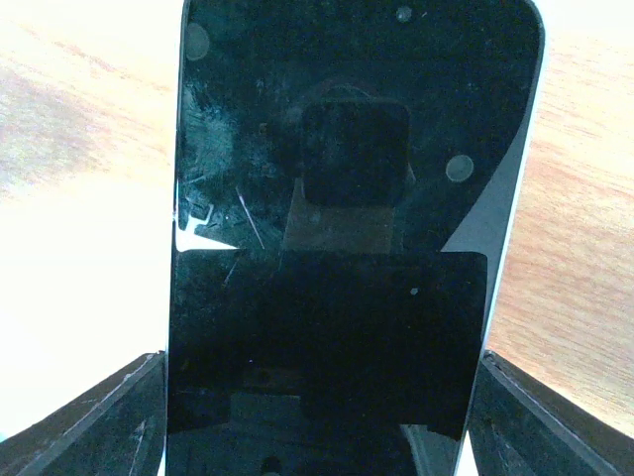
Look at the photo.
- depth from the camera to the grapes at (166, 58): not in this picture
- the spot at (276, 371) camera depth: 9 cm
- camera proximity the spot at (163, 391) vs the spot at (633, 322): the spot at (163, 391)
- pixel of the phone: (347, 198)
